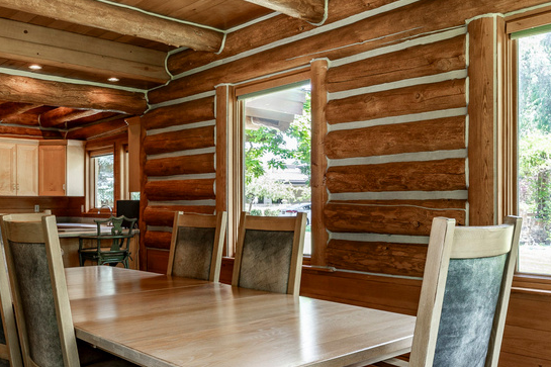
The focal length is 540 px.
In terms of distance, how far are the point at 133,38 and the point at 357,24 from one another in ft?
7.76

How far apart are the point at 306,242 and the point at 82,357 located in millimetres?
2510

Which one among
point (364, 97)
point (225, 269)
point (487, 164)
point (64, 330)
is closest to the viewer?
point (64, 330)

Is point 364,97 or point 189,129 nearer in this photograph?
point 364,97

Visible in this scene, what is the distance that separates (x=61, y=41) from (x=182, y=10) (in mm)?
1286

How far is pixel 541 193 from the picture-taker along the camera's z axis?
342 cm

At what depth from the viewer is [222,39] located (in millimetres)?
5216

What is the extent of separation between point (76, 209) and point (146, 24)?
16.9 ft

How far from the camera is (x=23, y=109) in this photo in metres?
7.48

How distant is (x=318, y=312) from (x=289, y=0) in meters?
2.60

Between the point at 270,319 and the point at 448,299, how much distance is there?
876 mm

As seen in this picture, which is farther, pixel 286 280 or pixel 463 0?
pixel 463 0

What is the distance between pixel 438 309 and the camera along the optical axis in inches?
50.9

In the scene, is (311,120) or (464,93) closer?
(464,93)

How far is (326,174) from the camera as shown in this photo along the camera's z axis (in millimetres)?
4313

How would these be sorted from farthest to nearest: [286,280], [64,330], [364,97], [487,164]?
[364,97]
[487,164]
[286,280]
[64,330]

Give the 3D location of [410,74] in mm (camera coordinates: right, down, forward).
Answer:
(882, -720, 3800)

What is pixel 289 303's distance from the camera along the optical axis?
2.42 metres

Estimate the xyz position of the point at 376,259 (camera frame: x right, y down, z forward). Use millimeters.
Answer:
(696, 543, 3913)

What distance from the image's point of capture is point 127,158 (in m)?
7.93

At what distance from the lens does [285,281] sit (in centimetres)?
281

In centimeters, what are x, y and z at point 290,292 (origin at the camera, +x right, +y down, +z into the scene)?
(7, 56, 276)

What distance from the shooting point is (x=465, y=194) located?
351 cm
